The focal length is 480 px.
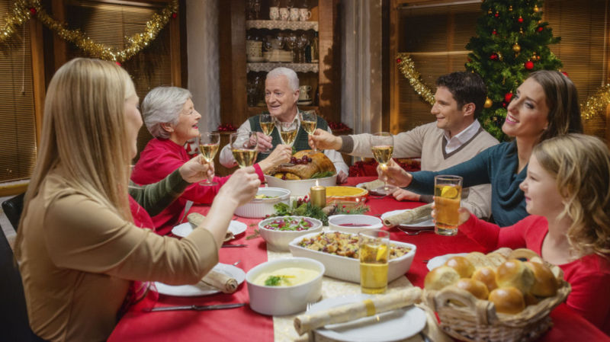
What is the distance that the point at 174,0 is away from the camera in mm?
5359

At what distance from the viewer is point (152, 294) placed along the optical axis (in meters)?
1.28

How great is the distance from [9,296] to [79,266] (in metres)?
0.53

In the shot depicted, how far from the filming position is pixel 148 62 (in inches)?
215

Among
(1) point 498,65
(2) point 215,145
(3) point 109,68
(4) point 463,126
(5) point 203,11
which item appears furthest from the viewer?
(5) point 203,11

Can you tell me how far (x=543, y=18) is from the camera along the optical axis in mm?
4977

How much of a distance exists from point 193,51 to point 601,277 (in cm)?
507

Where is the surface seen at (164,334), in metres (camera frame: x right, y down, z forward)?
(-0.32, 0.37, 1.10)

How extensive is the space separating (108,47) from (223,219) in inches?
177

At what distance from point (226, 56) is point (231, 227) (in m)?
3.99

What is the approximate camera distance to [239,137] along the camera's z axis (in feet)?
5.29

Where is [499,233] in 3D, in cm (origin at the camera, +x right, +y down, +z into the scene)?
(68, 22, 170)

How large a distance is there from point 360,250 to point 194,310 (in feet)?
1.46

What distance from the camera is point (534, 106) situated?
1.95 metres

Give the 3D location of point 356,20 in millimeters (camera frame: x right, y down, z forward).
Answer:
(577, -1692, 5414)

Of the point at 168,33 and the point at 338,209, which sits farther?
the point at 168,33

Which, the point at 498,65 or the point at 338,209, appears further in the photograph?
the point at 498,65

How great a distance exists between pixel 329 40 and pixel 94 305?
481 cm

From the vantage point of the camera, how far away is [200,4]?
5414mm

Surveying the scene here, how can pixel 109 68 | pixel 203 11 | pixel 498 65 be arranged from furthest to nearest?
pixel 203 11 > pixel 498 65 > pixel 109 68

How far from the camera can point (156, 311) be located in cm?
121

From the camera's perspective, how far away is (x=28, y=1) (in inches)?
181

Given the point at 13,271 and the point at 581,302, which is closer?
the point at 581,302
